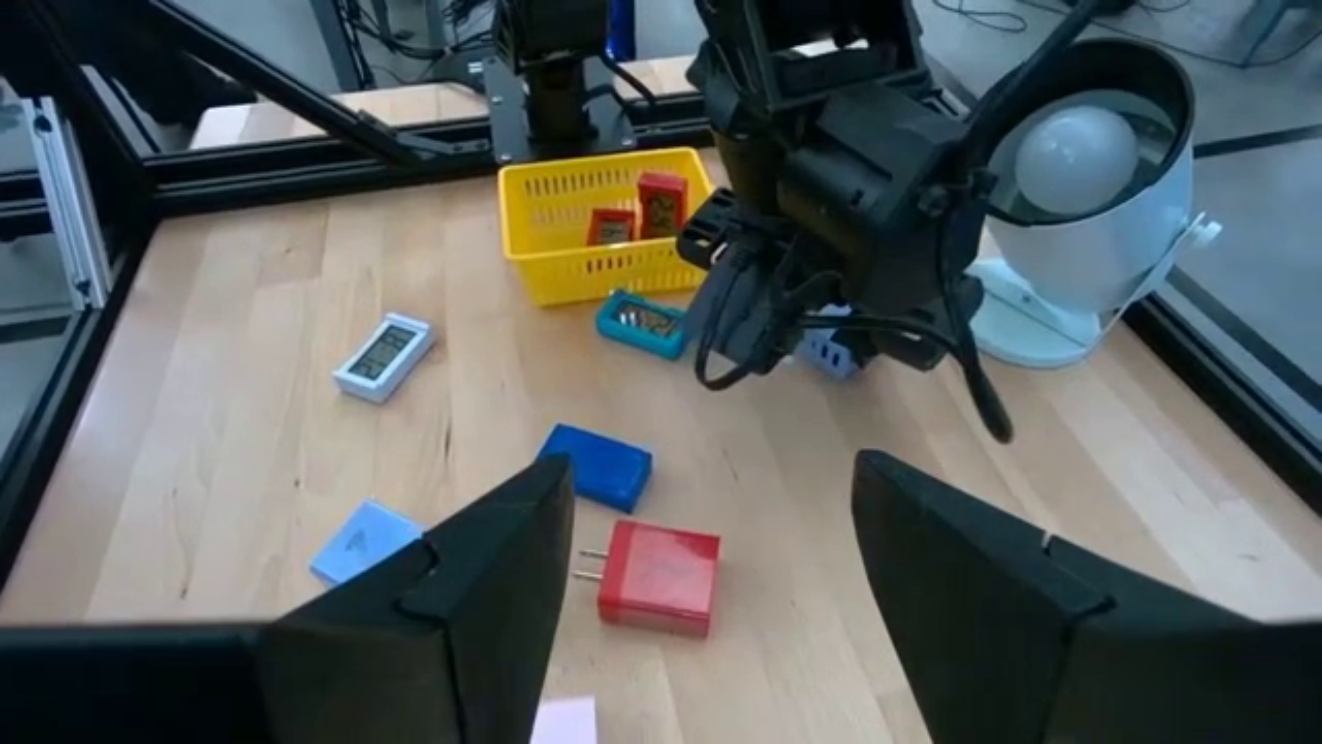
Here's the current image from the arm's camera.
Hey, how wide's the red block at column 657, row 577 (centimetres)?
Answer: about 5.4 centimetres
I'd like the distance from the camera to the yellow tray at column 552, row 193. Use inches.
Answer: about 20.8 inches
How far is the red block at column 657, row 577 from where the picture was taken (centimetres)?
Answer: about 32.7 centimetres
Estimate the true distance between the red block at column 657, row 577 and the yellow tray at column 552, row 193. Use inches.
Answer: about 12.7 inches
